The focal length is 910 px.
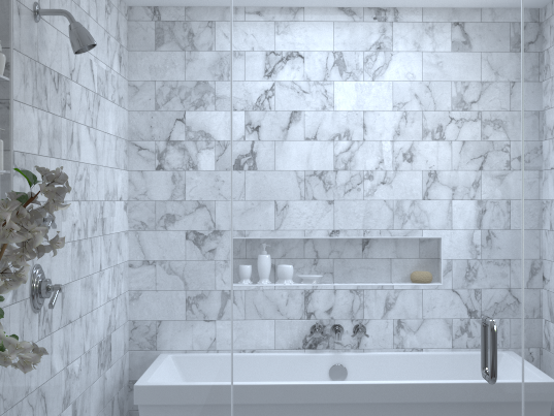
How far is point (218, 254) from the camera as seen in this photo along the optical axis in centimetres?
682

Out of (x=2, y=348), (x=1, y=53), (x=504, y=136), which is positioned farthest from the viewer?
(x=504, y=136)

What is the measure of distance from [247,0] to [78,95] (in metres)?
1.80

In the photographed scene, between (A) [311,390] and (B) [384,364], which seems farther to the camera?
(B) [384,364]

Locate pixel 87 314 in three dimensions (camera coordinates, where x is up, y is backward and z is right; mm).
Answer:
(-689, -6005, -1228)

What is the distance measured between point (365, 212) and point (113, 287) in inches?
75.5

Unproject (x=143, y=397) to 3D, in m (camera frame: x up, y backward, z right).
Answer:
(-1.19, -5.81, -0.83)

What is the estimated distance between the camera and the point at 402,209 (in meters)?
6.85

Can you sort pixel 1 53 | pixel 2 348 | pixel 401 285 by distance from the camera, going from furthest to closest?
pixel 401 285
pixel 1 53
pixel 2 348

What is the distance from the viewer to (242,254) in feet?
22.6

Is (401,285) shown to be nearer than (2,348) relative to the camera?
No

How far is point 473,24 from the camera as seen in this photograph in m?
7.60

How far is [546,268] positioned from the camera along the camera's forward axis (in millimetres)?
6691

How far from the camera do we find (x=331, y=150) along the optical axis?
23.3 feet

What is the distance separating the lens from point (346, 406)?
5.56 meters

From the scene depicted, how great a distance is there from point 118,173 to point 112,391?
1683 millimetres

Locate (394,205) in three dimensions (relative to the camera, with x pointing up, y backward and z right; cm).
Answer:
(2, -686, 89)

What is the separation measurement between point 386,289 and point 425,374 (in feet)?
2.19

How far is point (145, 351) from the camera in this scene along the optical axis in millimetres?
6667

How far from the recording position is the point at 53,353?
5.49m

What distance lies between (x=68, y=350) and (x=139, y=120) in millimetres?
2371

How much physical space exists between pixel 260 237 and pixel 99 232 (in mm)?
1174

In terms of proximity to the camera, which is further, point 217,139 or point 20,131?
point 217,139
